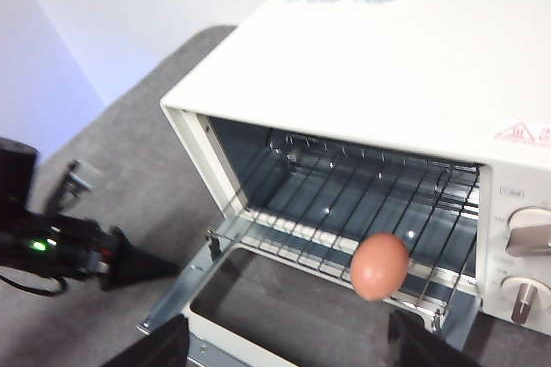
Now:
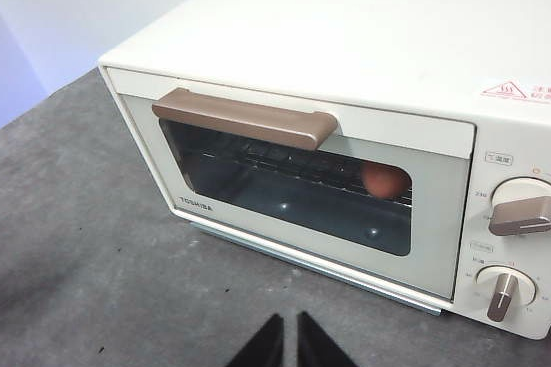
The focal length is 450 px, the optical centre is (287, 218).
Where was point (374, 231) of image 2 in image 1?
[411, 234]
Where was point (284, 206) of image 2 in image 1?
[327, 211]
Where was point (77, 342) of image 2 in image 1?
hidden
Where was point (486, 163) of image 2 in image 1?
[501, 195]
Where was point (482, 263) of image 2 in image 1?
[505, 273]
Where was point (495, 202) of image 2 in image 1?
[511, 226]
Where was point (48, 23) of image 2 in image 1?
[97, 31]
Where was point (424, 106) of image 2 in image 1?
[444, 149]
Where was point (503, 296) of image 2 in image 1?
[523, 304]
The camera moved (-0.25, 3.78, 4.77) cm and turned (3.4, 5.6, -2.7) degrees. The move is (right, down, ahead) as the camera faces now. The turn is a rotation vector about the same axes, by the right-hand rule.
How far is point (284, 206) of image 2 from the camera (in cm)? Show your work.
Same point in image 1: (327, 211)
Lens distortion: small
Without the rotation = (327, 211) rotated by (-3.4, -5.6, 2.7) degrees = (283, 239)
Disparity in y = 239 - 206 = 33 px
Pixels from centre = 239 - 218 = 21 px
Depth = (focal length · move down - pixels from centre · move ahead) / disparity = (450 · 3.78 - 21 · 4.77) / 33 = (1701 - 100.17) / 33 = 1600.83 / 33 = 48.5 cm
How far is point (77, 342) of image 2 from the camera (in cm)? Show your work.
Same point in image 1: hidden, so can't triangulate
Depth ≈ 41.4 cm
